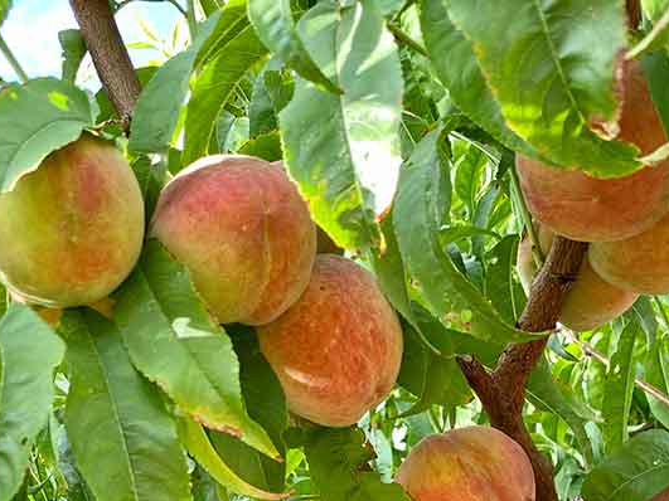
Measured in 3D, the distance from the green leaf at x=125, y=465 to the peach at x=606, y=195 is 9.7 inches.
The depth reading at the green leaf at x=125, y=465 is 27.9 inches.
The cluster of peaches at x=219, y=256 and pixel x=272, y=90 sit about 7.8 inches from each other.
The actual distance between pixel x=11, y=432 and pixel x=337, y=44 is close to 7.4 inches.
